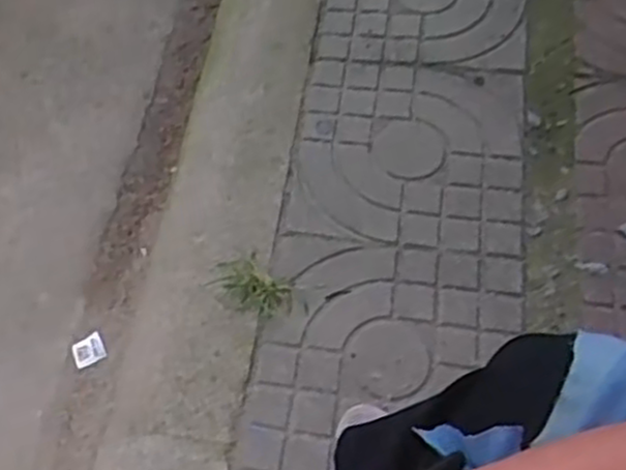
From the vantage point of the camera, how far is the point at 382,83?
3.743 feet

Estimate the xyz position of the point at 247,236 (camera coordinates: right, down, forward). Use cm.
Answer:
(-8.5, 0.2, 102.2)

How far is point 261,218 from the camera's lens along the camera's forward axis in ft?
3.42

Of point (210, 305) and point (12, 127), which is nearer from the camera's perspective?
point (210, 305)

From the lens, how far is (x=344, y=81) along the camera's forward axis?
1147 mm

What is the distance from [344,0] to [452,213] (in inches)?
16.08

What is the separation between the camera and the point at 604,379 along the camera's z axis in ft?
1.38

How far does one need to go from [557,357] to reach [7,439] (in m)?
0.74

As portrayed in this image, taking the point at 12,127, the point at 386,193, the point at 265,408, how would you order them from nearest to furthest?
the point at 265,408 → the point at 386,193 → the point at 12,127

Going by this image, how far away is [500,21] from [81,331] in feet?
2.48

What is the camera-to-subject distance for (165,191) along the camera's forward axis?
113.1 centimetres

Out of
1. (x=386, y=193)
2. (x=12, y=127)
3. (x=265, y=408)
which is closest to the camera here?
(x=265, y=408)

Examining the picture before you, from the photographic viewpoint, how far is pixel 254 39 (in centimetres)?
119.9

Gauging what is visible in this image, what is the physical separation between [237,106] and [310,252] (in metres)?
0.27

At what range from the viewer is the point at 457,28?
1196 millimetres

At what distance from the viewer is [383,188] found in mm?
1066

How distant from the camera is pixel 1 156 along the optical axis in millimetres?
1150

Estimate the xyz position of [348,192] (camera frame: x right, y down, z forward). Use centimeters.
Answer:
(4.6, -5.8, 106.5)

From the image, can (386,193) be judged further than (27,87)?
No

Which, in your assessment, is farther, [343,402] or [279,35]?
[279,35]

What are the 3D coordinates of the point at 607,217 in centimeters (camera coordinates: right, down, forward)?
(37.6, -2.2, 104.7)

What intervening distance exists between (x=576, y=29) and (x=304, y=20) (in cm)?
39.8

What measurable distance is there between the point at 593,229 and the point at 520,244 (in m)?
0.10
